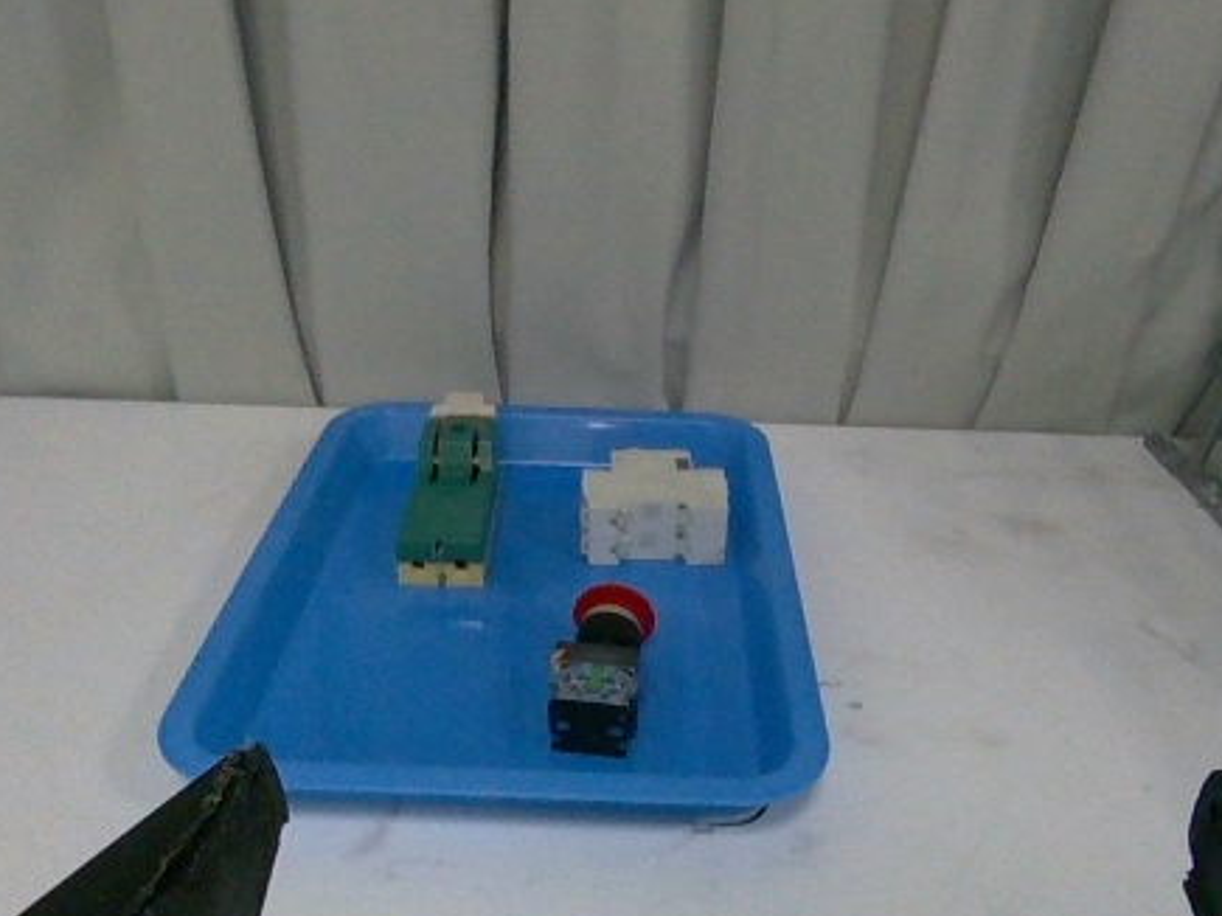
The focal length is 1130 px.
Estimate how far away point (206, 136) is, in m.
0.626
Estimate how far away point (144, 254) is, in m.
0.677
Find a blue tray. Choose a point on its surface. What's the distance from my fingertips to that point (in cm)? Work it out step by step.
Where the fingertips would meet: at (712, 761), depth ≈ 10.2 cm
Blue tray: at (380, 689), depth ≈ 50.3 cm
Forward = object depth - fingertip depth = 50.3 - 10.2 = 40.1 cm
Right of the fingertips ≈ -11.4 cm
Down from the fingertips ≈ 5.2 cm
Distance = √(forward² + right² + down²) = √(40.1² + (-11.4)² + 5.2²) = 42.0 cm
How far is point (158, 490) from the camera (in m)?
0.649
